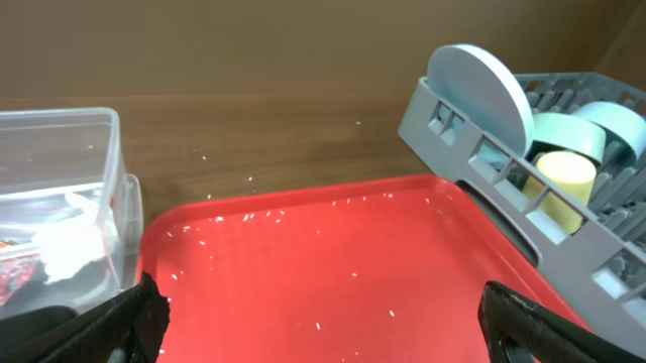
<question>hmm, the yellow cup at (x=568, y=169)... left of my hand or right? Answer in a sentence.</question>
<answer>To grasp the yellow cup at (x=568, y=169), the jaws have to slide right.</answer>
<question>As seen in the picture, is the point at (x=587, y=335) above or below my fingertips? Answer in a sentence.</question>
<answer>The point at (x=587, y=335) appears below the fingertips in the picture.</answer>
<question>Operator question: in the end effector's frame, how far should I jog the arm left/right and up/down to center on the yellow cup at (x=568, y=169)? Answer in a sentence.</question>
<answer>The in-plane displacement from the gripper axis to the yellow cup at (x=568, y=169) amounts to 28 centimeters to the right and 8 centimeters down.</answer>
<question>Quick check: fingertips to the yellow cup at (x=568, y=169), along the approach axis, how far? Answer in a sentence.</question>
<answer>Depth-wise, along the approach, the yellow cup at (x=568, y=169) lies in front of the fingers by 27 centimeters.</answer>
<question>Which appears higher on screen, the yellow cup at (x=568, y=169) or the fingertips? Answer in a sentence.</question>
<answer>In the picture, the yellow cup at (x=568, y=169) appears higher than the fingertips.</answer>
